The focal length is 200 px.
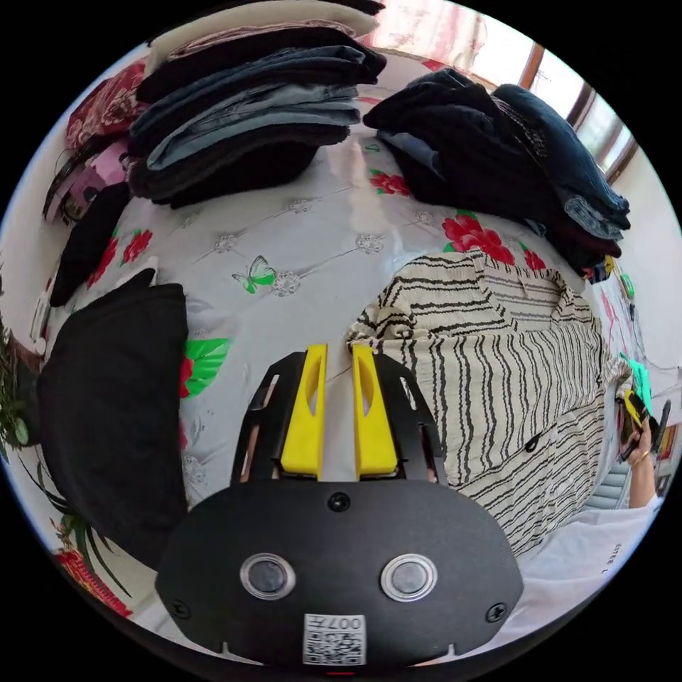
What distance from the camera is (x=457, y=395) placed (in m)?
0.189

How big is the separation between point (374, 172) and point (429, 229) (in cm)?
17.2

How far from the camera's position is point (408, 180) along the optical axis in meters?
0.275

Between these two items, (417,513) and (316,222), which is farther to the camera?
(316,222)

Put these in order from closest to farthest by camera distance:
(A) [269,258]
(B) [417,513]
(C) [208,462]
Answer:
(B) [417,513]
(C) [208,462]
(A) [269,258]

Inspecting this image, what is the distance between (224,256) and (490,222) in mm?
477

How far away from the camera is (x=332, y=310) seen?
0.218 m

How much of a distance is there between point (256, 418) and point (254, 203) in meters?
0.337

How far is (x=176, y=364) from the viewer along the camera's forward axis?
0.525 feet

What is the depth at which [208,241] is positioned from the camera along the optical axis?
0.767 ft

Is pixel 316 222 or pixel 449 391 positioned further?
pixel 316 222

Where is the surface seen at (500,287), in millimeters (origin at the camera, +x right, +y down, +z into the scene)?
(246, -93, 246)

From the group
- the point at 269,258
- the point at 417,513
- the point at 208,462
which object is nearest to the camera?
the point at 417,513

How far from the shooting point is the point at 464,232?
0.269 meters

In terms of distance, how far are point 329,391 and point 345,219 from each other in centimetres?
23.7

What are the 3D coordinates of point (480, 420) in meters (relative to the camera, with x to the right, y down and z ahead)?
(0.157, 0.084, 0.186)

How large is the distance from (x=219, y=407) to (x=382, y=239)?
0.290m

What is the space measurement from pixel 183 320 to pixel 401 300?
0.235 metres

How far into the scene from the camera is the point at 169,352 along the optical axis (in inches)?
6.06

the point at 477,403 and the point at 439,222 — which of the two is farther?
the point at 439,222

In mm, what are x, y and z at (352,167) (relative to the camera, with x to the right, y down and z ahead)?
(20, -351, 297)

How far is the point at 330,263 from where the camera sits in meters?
0.233

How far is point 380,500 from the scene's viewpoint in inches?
1.80
